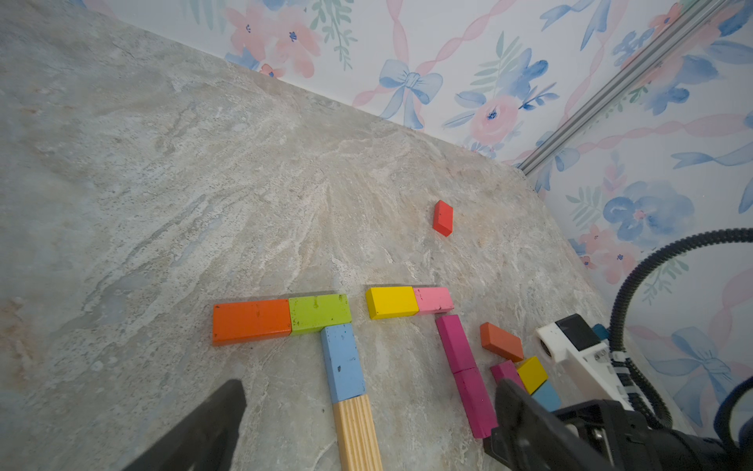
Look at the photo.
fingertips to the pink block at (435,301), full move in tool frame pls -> Using the gripper's own axes, the move from the fingertips to the pink block at (435,301) is 7.9 cm to the right, 12.2 cm down and 19.3 cm forward.
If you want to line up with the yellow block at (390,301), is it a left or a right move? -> Should be right.
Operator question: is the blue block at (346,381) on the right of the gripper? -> no
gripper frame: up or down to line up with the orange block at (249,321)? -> Go down.
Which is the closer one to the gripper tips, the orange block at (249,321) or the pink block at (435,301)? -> I'd say the orange block.
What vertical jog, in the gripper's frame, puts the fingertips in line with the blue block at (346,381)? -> In the gripper frame, the vertical correction needed to align with the blue block at (346,381) is 11.6 cm down.
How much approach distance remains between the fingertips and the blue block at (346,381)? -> 8.8 cm in the pointing direction.
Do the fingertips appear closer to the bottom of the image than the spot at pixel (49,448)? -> No.
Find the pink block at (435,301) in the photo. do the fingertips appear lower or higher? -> In the photo, the fingertips appear lower than the pink block at (435,301).
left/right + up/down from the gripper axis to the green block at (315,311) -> The alignment correction needed for the green block at (315,311) in the gripper's own frame is 5.2 cm to the left and 7.9 cm down.
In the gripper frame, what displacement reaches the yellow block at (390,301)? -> Move the gripper 2.2 cm to the right, 10.1 cm down and 16.8 cm forward.
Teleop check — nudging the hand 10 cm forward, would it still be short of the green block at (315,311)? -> yes
